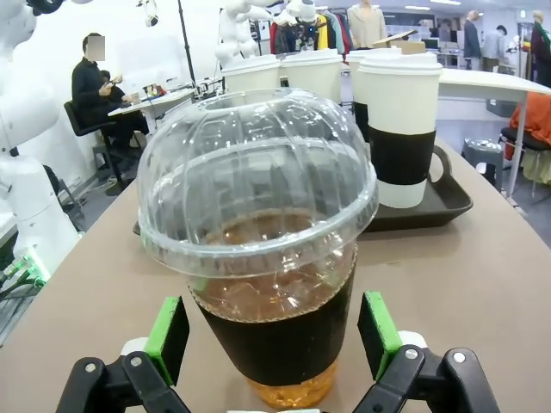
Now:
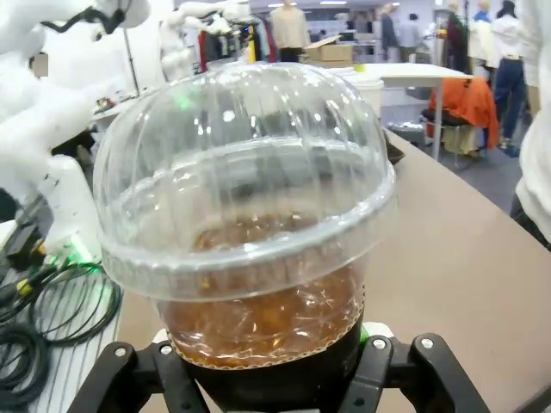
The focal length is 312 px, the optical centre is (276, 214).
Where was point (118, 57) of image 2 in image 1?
[173, 43]
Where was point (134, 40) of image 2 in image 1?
[192, 27]
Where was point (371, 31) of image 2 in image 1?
[455, 40]
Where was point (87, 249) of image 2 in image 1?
[44, 266]
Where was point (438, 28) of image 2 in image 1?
[522, 40]
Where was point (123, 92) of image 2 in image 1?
[177, 80]
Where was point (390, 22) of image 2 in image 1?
[474, 31]
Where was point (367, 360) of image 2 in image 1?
on the gripper
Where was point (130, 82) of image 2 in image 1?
[185, 70]
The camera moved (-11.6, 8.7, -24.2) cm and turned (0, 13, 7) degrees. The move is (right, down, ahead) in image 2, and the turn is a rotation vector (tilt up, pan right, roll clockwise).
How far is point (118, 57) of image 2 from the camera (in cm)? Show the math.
Same point in image 1: (173, 43)
Lens distortion: too large to triangulate
Estimated depth ≈ 200.3 cm
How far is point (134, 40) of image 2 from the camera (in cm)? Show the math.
Same point in image 1: (192, 27)
Lens distortion: too large to triangulate
Estimated depth ≈ 207.7 cm
